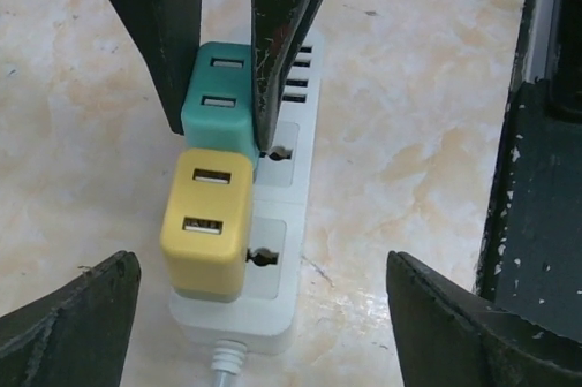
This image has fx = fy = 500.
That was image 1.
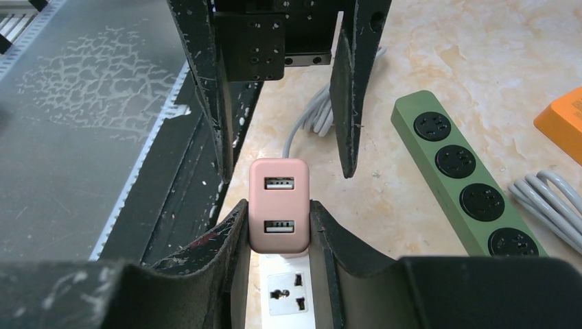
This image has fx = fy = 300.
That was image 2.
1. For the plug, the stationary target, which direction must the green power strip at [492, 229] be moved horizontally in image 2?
left
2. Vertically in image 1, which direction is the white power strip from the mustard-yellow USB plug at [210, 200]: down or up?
down
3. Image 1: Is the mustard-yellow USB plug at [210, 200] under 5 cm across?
yes
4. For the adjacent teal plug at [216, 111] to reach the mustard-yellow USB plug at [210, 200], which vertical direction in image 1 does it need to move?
down
